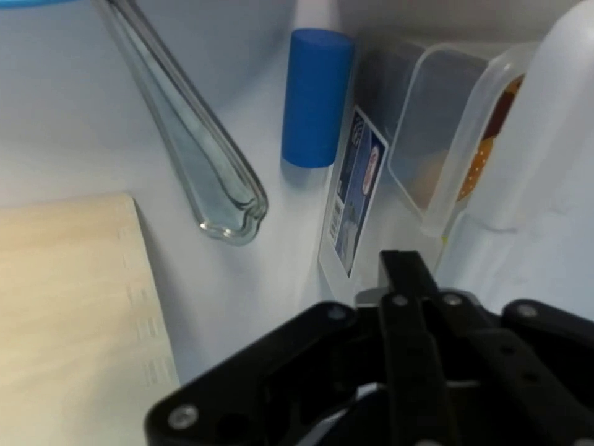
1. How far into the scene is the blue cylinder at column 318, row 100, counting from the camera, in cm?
around 22.0 cm
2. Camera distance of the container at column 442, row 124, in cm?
around 16.7 cm
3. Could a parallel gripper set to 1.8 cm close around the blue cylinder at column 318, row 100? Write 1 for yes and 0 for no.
0
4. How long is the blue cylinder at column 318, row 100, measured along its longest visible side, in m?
around 0.069 m
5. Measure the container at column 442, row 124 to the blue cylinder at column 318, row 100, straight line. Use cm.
around 7.4 cm
